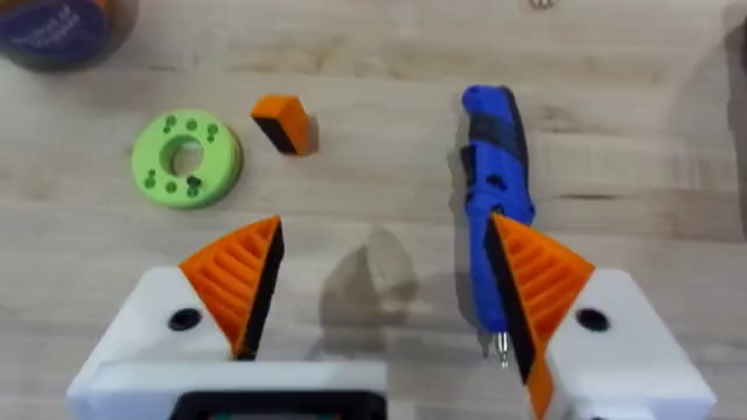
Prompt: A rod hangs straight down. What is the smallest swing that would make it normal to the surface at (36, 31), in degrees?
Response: 83°

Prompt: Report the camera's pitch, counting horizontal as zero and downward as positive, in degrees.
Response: 78°

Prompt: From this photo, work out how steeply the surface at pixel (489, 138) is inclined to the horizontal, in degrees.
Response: 17°

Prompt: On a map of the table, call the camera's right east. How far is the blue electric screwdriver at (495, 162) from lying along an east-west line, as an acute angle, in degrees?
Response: 90°

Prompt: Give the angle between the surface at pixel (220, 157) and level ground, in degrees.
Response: 2°

